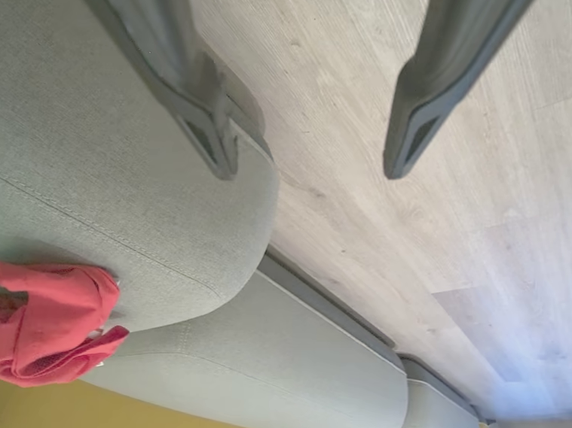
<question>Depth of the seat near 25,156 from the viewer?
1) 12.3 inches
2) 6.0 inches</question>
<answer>1)</answer>
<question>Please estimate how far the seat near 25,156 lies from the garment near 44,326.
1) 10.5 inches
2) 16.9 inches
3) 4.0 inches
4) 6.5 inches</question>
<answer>4)</answer>
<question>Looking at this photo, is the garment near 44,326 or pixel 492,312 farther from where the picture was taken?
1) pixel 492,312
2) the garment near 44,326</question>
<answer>1)</answer>
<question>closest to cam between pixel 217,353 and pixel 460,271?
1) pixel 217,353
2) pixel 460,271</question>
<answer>1)</answer>
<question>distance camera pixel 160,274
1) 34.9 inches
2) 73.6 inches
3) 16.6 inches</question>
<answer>3)</answer>
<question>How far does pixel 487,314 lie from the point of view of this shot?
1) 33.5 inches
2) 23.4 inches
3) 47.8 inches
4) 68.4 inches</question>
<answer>3)</answer>
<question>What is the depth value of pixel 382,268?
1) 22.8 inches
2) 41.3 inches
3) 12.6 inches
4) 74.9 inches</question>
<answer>2)</answer>
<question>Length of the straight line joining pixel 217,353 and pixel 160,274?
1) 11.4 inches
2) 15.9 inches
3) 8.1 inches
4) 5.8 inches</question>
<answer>2)</answer>
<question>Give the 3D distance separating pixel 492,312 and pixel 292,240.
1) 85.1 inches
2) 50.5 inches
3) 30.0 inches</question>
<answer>3)</answer>
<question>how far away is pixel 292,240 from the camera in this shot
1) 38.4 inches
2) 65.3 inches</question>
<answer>1)</answer>
